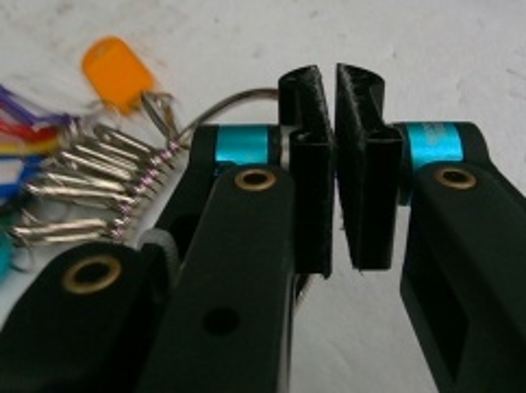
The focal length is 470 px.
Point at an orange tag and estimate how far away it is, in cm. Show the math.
Location: (118, 72)
Edge pixels: (96, 91), (136, 58)
Size in the image = √((136 - 96)² + (91 - 58)²) = 52 px
Actual size ≈ 2.1 cm
Depth = focal length · actual size / size in the image = 470 · 2.1 / 52 = 19.0 cm
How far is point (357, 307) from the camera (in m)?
0.134
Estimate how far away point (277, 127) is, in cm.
9.5
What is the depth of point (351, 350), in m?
0.127
